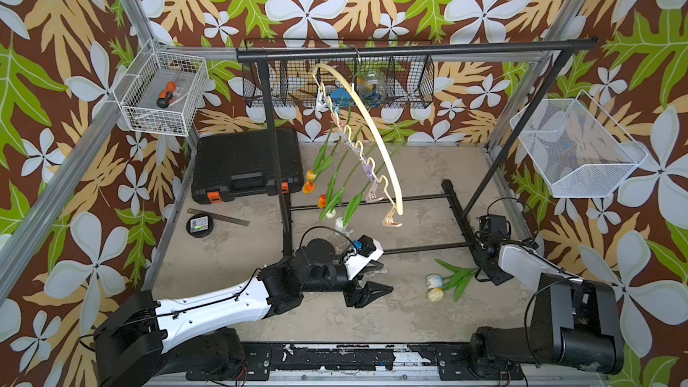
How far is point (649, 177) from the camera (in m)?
0.634
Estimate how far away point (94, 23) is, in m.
0.725
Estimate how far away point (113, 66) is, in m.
0.785
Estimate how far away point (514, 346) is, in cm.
56.0
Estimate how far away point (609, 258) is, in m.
0.733
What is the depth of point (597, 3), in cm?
78.3
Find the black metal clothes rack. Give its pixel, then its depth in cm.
(263, 56), 50.2 cm
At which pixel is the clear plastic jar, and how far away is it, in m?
(373, 93), 0.979 m
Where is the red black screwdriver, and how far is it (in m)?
(164, 99), 0.810 m
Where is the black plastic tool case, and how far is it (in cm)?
(232, 168), 107.3 cm
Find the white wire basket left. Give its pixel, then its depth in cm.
(161, 93), 81.4 cm
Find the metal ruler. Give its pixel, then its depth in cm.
(225, 219), 101.8 cm
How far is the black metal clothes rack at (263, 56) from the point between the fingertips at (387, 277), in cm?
51.7
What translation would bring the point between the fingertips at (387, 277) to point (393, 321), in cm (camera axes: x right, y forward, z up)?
4.2, 14.4, -16.6
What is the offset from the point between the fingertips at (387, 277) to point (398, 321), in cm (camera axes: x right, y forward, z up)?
5.6, 14.3, -16.5
